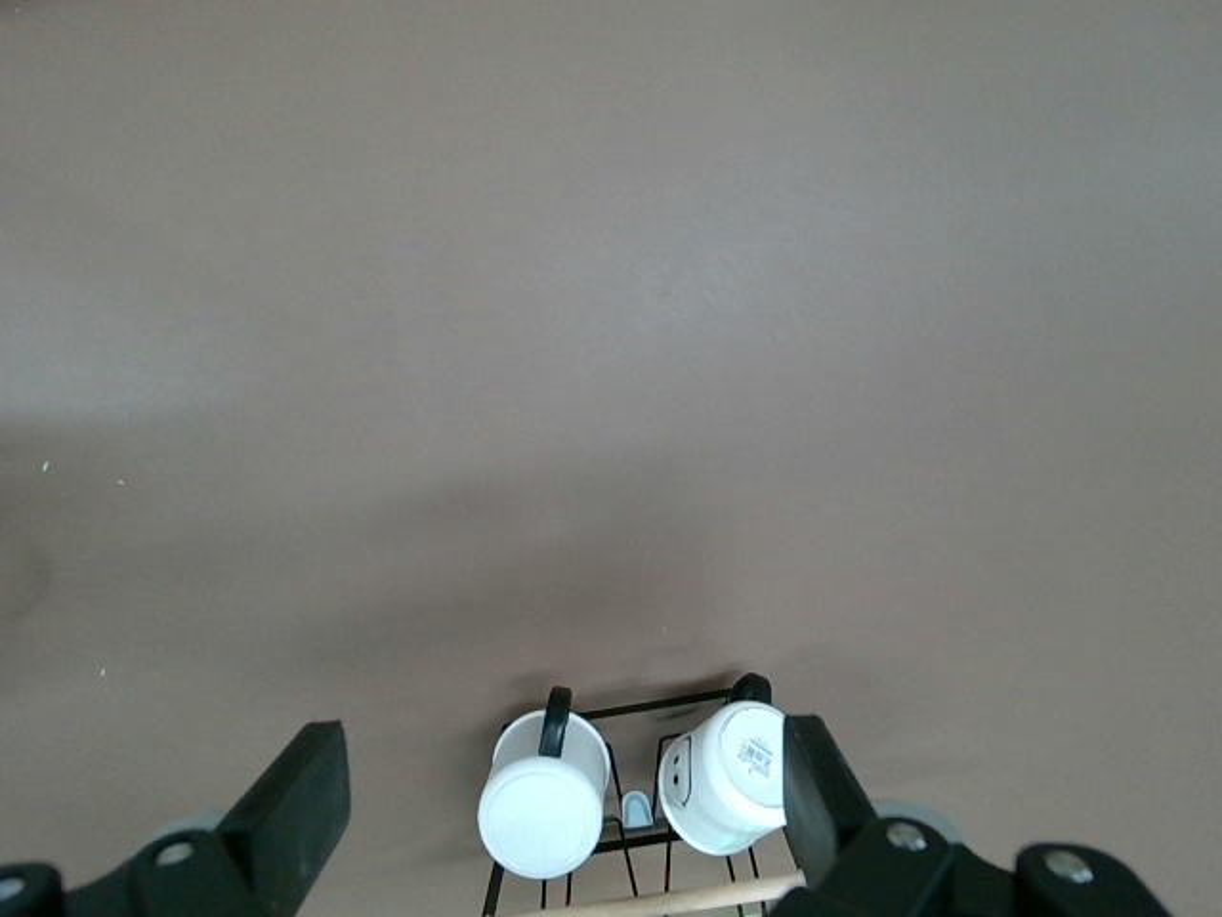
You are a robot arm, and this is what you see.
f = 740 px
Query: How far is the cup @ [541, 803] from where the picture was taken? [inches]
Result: about 20 in
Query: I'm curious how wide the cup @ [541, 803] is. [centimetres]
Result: about 8 cm
